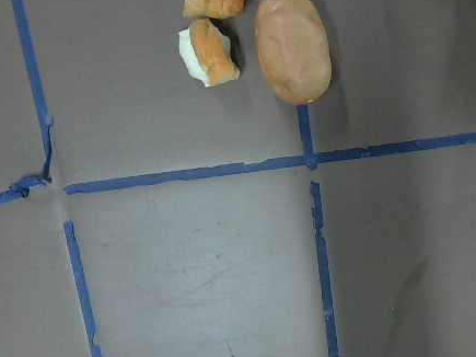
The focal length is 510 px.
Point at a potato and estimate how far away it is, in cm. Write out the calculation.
Location: (289, 31)
Opposite edges: (257, 53), (326, 41)
Span in pixels = sqrt((326 - 257)**2 + (53 - 41)**2) = 70 px
Actual span ~ 5.7 cm
Depth = focal length * actual span / span in pixels = 510 * 5.7 / 70 = 41.5 cm
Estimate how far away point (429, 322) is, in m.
0.516
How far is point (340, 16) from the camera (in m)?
0.454
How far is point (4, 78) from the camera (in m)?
0.457
